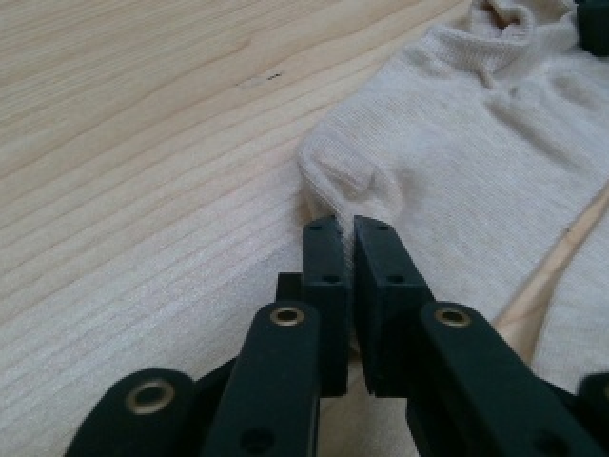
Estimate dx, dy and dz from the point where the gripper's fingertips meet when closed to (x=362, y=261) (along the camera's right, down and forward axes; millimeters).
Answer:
(3, -1, -27)

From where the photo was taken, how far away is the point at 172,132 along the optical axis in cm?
13.7

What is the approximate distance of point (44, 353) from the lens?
0.333ft

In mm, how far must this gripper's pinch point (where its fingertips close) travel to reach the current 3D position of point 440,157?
42

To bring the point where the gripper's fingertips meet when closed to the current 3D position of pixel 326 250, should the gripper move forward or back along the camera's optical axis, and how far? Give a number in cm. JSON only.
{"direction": "back", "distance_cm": 2.6}

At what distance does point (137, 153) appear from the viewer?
13.2 centimetres

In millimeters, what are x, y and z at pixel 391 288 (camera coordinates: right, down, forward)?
(15, 11, 73)

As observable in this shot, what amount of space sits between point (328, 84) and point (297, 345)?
0.375ft

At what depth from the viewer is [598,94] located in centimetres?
14.8

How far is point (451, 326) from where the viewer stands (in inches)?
2.61

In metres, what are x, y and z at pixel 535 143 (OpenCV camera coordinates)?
(0.073, -0.027, 0.130)

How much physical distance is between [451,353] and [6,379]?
102 mm

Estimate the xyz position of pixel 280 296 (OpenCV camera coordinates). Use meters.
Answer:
(-0.005, 0.014, 0.084)

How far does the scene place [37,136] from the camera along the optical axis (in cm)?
13.3

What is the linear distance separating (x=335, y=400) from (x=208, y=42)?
13.6cm

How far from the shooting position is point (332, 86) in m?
0.152

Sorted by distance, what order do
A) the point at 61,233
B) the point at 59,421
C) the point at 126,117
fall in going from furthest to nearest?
the point at 126,117, the point at 61,233, the point at 59,421

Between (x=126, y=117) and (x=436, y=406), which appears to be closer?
(x=436, y=406)

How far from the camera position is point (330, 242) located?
91 millimetres

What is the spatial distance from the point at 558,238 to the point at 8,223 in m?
0.152

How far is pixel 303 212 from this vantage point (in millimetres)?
116

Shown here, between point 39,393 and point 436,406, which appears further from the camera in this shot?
point 39,393

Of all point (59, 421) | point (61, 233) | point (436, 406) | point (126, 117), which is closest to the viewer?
point (436, 406)

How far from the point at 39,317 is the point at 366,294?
8.4cm

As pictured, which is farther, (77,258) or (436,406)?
(77,258)

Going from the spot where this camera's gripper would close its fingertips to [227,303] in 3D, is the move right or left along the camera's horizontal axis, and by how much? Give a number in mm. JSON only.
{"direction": "left", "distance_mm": 30}
